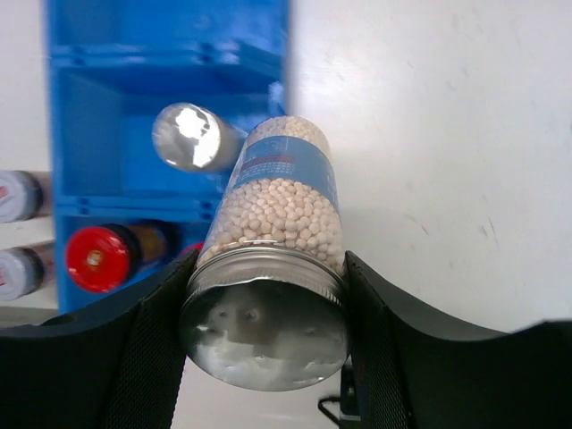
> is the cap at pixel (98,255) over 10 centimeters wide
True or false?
False.
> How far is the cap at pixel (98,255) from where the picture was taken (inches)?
I'd say 13.3 inches.
